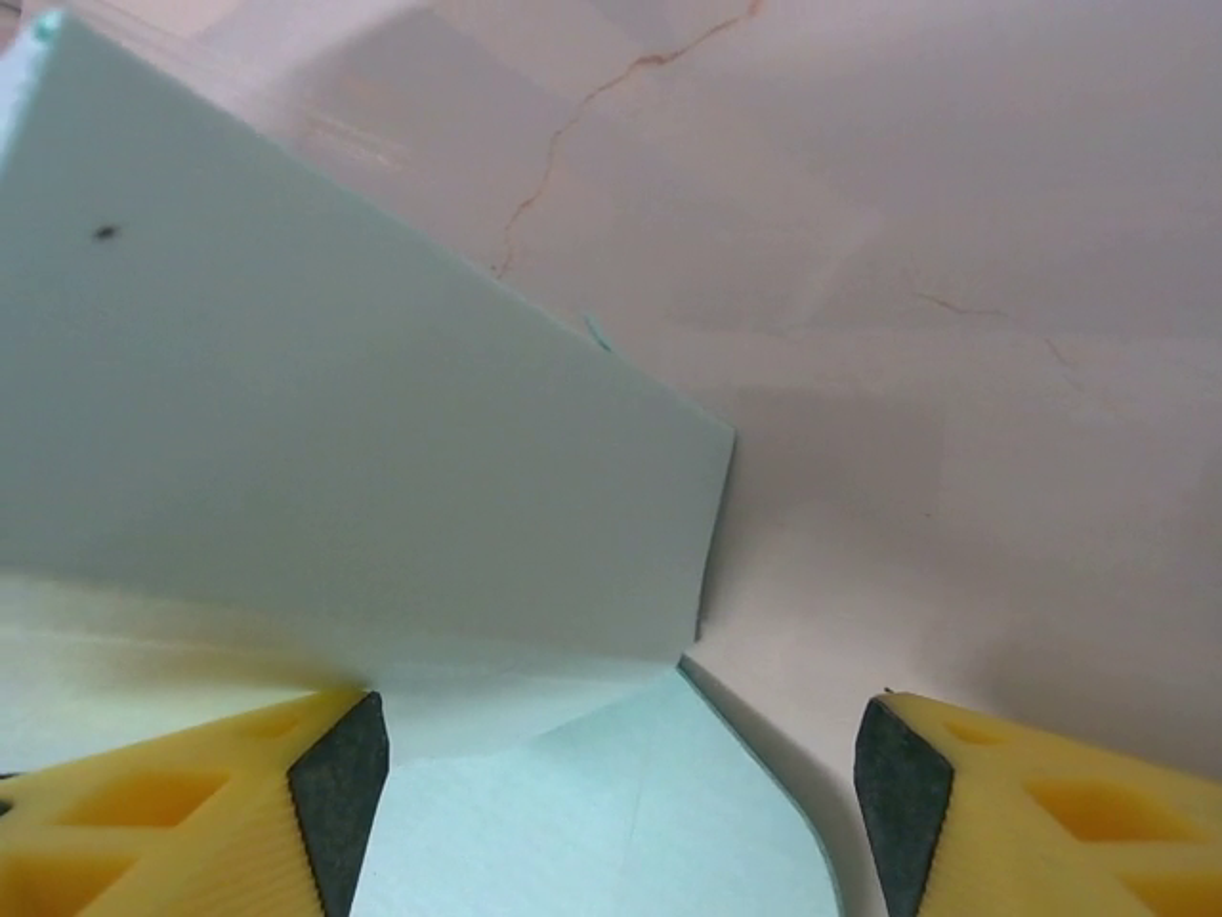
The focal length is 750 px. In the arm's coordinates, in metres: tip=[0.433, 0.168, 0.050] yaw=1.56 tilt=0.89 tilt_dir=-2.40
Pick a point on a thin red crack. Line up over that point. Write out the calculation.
Thin red crack: pixel (646, 62)
Spot straight below the gripper: (757, 691)
Gap right in the image ≈ -0.020 m
Gap up in the image ≈ 0.118 m
Image right, in the arm's axes = (cos(yaw), sin(yaw)) = (cos(1.56), sin(1.56)) = (0.011, 1.000)
Image up, in the arm's axes = (-sin(yaw), cos(yaw)) = (-1.000, 0.011)
Move = gap right × image right + gap up × image up = -0.020 × (0.011, 1.000) + 0.118 × (-1.000, 0.011) = (-0.118, -0.019) m
New position = tip + move = (0.433, 0.168) + (-0.118, -0.019) = (0.315, 0.149) m
Length of the move = √((-0.118)² + (-0.019)²) = 0.120 m
Lined up before the move (within 0.02 m)? 0.120 ≥ 0.02, so no
